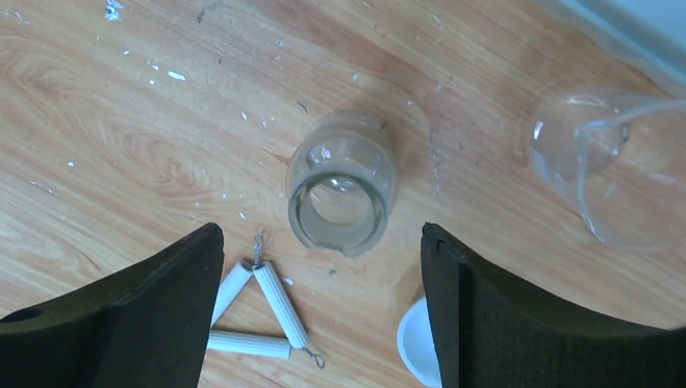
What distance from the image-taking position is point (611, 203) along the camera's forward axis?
23.3 cm

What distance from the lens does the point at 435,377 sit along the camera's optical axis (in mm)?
250

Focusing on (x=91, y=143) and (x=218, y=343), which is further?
(x=218, y=343)

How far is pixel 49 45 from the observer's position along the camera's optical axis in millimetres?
215

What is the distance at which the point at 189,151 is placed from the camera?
0.232m

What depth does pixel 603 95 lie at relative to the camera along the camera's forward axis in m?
0.213

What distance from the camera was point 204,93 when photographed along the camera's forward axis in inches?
8.69

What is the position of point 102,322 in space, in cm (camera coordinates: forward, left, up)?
(7.3, 3.9, -2.1)

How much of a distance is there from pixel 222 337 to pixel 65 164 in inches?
5.10

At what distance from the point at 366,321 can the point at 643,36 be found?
0.220 meters

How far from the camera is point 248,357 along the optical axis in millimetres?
277

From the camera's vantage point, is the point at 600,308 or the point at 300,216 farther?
the point at 600,308

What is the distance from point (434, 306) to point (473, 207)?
0.399 ft

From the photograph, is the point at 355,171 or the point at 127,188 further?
the point at 127,188

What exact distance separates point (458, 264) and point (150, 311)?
0.218ft

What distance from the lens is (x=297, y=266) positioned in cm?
25.3

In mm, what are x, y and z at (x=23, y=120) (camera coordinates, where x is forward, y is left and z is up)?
(229, 167, 39)

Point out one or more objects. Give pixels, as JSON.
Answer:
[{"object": "beaker", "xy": [341, 183]}]
